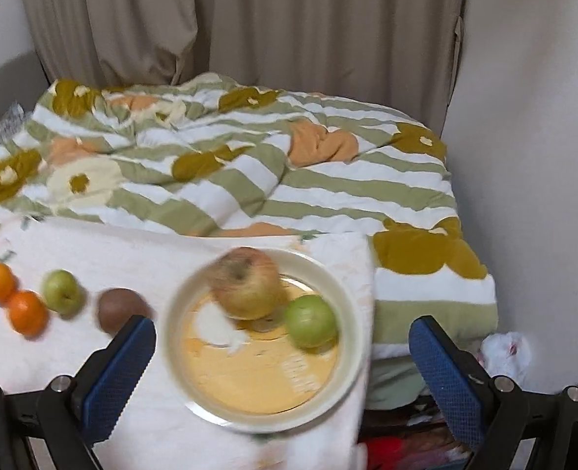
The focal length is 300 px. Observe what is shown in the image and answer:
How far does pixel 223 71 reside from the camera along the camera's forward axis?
1.254 meters

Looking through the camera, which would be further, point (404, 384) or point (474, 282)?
point (404, 384)

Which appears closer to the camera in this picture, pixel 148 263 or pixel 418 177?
pixel 148 263

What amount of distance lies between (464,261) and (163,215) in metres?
0.589

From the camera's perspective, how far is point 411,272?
488 mm

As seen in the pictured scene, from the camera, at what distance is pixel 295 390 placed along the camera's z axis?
0.850ft

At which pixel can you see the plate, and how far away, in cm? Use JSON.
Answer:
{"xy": [344, 306], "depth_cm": 30.1}

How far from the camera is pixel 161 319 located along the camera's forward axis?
0.894ft

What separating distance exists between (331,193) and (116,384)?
719 mm

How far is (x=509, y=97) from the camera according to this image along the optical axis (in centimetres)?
63.0

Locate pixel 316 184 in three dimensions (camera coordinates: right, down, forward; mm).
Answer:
(72, -132, 783)

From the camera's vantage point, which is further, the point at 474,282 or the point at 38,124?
the point at 38,124

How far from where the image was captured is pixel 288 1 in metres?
0.981

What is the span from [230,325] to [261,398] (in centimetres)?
8.6

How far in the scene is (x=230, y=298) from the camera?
27.0 centimetres

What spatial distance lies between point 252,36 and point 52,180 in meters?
1.018

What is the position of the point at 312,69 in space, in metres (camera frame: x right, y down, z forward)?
(0.110, -0.742, 1.207)

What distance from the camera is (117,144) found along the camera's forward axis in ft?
2.849
